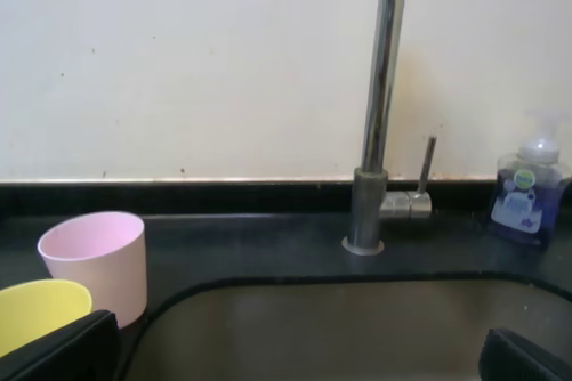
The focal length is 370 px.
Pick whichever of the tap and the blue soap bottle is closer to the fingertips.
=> the tap
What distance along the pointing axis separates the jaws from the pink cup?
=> about 12.1 centimetres
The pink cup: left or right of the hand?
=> left
